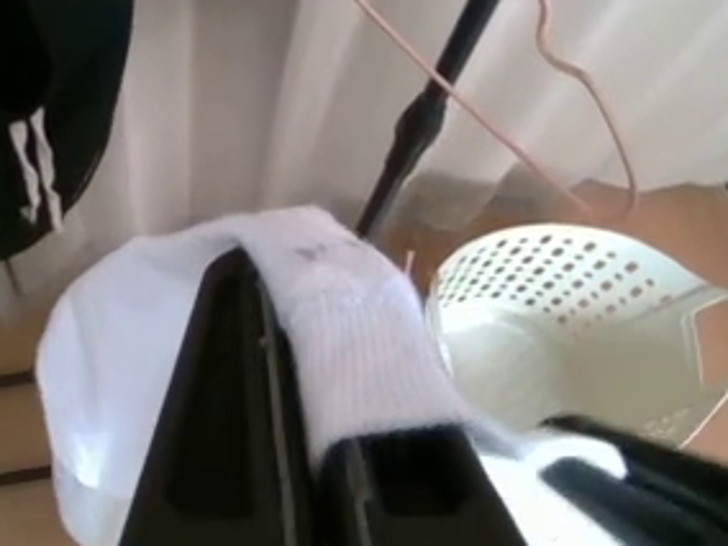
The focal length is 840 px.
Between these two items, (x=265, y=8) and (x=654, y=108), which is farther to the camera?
(x=654, y=108)

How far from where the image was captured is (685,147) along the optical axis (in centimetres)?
157.5

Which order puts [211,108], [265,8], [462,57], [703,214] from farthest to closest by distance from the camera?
[703,214]
[211,108]
[265,8]
[462,57]

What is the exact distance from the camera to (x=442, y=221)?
1.657m

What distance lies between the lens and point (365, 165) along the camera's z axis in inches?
53.44

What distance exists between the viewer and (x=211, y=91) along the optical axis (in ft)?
3.582

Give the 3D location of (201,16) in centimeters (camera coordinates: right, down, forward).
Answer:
(-19.3, -30.1, 97.6)

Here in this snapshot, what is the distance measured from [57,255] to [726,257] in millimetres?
1277

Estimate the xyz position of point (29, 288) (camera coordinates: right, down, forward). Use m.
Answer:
(-0.561, 0.024, 1.339)

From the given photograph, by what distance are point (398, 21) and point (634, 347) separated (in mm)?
694

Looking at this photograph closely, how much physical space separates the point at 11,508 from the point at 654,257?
1080 mm

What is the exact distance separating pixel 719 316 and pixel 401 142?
0.771 m

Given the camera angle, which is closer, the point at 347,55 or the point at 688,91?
the point at 347,55

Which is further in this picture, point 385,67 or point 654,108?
point 654,108

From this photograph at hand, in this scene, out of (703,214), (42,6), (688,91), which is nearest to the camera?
(42,6)

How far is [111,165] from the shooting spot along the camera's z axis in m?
1.091

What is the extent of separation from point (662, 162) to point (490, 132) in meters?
0.424

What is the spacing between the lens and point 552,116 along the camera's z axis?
1346 mm

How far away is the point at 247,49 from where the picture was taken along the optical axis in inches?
39.37

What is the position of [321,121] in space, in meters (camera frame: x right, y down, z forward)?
(-0.069, -0.225, 1.265)

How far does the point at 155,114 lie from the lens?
1.055 metres

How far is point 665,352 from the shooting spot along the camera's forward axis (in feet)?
4.535

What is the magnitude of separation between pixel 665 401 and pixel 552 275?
263mm
